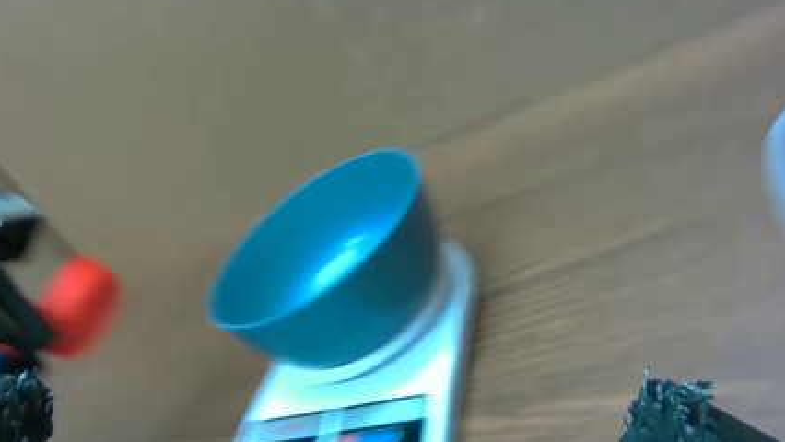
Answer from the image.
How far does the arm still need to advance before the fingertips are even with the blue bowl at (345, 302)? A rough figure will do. Approximately 20 centimetres.
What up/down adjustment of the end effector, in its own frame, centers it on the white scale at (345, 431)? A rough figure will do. 20 centimetres down.
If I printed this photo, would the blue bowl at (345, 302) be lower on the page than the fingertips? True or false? False.
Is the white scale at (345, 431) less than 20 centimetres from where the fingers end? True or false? False.
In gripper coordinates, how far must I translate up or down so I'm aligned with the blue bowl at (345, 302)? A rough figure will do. 12 centimetres down.
